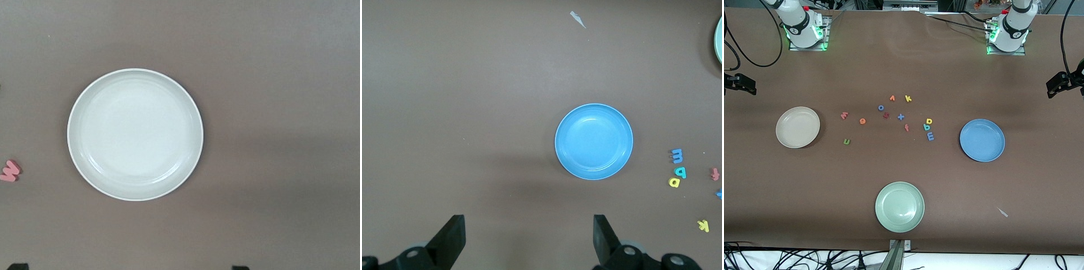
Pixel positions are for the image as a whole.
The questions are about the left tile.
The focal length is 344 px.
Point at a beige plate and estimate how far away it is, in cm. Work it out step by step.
Position in the image: (135, 134)
Edges: (66, 135), (204, 135)
Apparent size = 204 − 66 = 138 px
True size ≈ 20.0 cm
Distance = focal length × true size / apparent size = 344 × 20.0 / 138 = 49.9 cm
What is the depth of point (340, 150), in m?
0.528
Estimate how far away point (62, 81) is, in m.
0.503
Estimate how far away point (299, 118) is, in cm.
51.6
